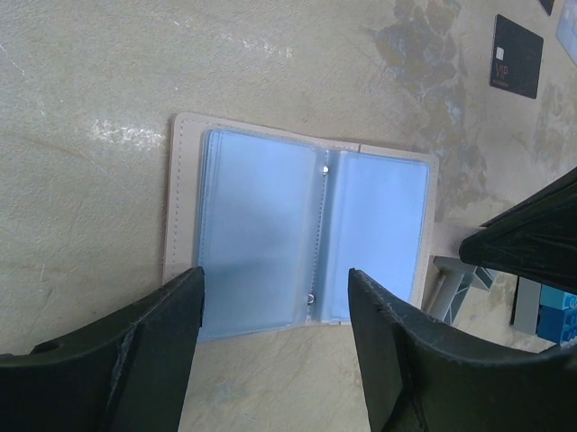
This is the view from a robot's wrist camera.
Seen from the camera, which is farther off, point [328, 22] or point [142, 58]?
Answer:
point [328, 22]
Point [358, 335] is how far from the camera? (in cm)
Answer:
about 12.7 centimetres
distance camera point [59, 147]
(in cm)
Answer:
about 12.4 centimetres
